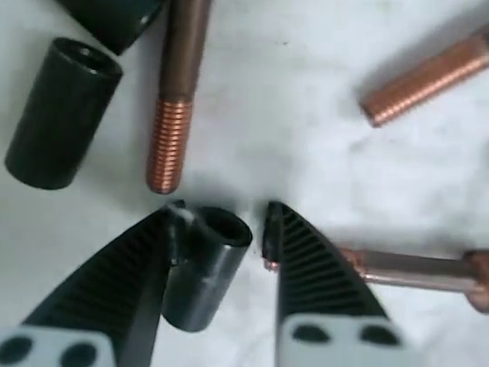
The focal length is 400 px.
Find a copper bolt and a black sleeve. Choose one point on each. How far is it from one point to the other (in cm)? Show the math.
Copper bolt: at (185, 67), depth ≈ 10.2 cm
Black sleeve: at (205, 271), depth ≈ 11.8 cm
Gap across the image ≈ 5.7 cm
Depth gap = 11.8 − 10.2 = 1.6 cm
Distance = √(gap across the image² + depth gap²) = √(5.7² + 1.6²) = 5.9 cm
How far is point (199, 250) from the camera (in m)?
0.117
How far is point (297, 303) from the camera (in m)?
0.088
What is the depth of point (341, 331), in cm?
7.7
